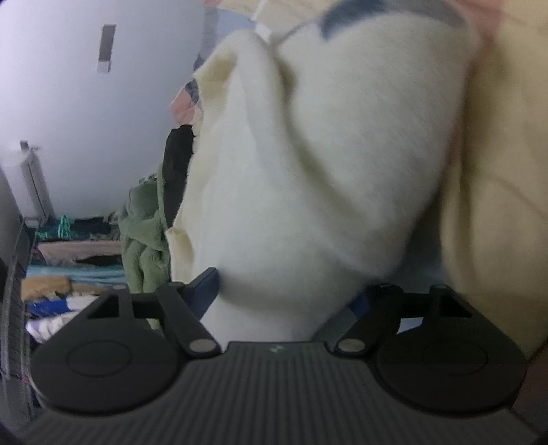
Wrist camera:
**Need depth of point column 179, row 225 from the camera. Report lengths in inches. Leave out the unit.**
17.3

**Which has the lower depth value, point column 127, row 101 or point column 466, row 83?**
point column 466, row 83

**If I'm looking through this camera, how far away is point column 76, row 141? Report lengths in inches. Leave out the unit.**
59.8

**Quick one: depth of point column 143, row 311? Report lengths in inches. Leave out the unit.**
3.0

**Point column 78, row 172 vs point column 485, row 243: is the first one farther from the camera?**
Yes

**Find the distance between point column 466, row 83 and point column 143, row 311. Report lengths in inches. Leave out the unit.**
6.6

